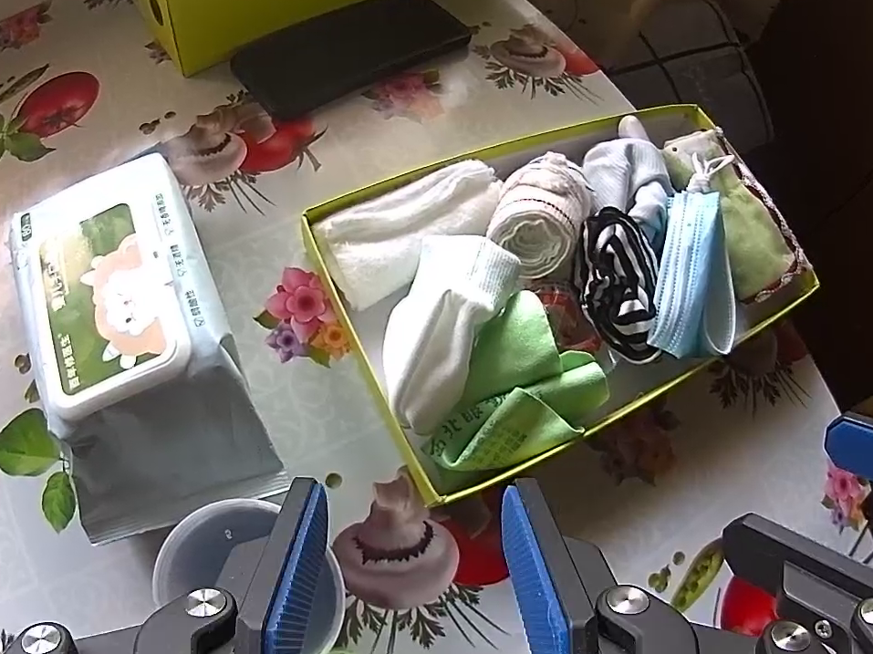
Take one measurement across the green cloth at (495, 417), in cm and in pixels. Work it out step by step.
True size ~ 6.8 cm
Edges: (447, 468), (559, 351)
Apparent size = sqrt((559 - 447)**2 + (468 - 351)**2) = 162 px
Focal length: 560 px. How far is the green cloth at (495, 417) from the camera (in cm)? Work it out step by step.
Depth = focal length * true size / apparent size = 560 * 6.8 / 162 = 23.5 cm
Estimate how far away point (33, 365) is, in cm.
20.1
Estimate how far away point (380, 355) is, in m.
0.262
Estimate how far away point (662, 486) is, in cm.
27.1
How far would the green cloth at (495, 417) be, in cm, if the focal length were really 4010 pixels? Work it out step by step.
Depth = focal length * true size / apparent size = 4010 * 6.8 / 162 = 168.3 cm
